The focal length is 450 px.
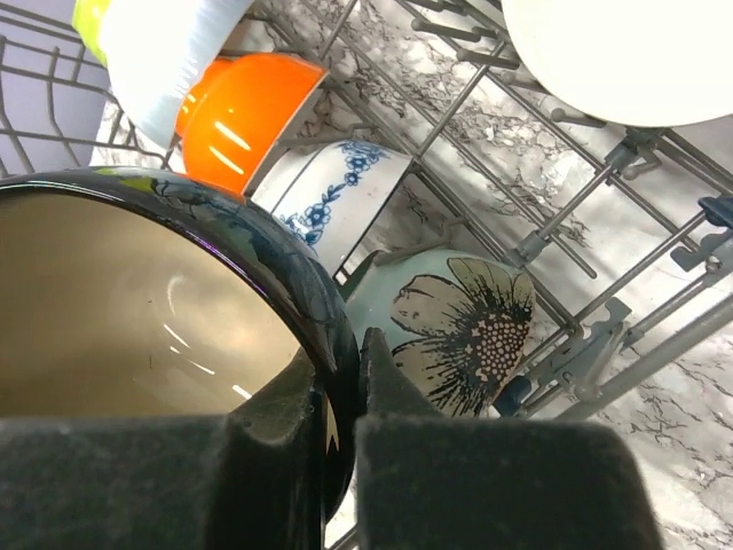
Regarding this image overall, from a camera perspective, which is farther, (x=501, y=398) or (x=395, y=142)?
(x=395, y=142)

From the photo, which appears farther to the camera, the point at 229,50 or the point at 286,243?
the point at 229,50

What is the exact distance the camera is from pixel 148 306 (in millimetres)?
162

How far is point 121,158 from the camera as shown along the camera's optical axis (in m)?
0.543

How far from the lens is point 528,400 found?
0.183 m

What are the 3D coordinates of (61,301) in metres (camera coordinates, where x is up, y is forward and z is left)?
(-0.008, 0.146, 0.102)

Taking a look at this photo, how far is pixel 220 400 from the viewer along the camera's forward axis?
0.555 ft

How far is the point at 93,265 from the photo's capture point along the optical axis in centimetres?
14.6

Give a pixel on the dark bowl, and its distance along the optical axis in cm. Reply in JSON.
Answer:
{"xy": [138, 309], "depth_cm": 16.1}

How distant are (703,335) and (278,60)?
9.65 inches

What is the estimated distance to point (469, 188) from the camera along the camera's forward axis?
0.297 meters

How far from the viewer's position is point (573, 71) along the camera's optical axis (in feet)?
0.560

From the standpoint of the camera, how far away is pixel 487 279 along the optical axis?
192mm

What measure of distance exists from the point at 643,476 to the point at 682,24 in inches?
8.54

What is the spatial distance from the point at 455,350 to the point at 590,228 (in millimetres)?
139

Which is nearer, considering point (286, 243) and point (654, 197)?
point (286, 243)

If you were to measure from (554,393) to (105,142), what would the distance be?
59.9 cm

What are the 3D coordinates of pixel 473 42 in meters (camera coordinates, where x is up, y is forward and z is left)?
(0.148, 0.280, -0.065)
